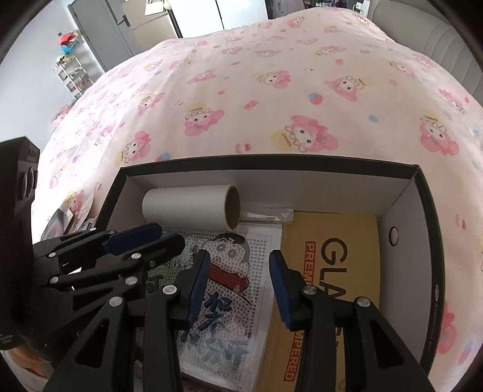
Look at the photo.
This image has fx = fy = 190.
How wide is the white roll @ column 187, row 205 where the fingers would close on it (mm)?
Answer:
About 41 mm.
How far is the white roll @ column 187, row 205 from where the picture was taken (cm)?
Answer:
About 16.6 cm from the camera.
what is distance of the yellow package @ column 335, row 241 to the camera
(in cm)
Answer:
Roughly 16.9 cm.
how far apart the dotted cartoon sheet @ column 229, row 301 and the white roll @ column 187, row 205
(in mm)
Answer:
Around 95 mm.
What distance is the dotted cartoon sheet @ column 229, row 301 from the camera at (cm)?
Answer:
15.0 cm or so.
